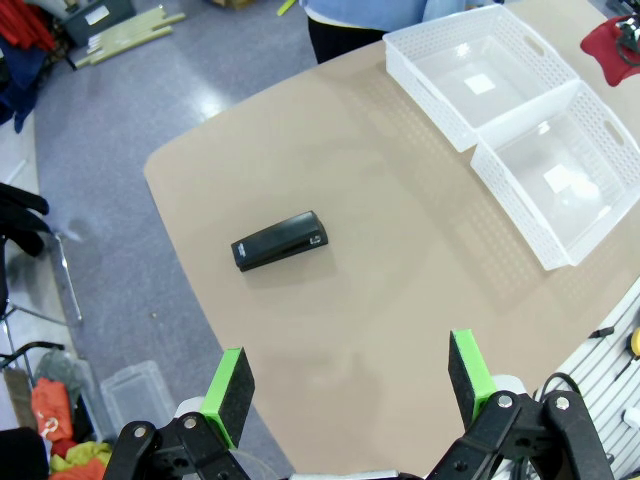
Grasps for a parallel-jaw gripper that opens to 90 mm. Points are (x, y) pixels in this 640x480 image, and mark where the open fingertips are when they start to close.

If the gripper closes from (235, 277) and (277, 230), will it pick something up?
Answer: No

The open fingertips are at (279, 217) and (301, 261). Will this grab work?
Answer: Yes

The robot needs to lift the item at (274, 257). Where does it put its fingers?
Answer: [[271, 221], [279, 271]]

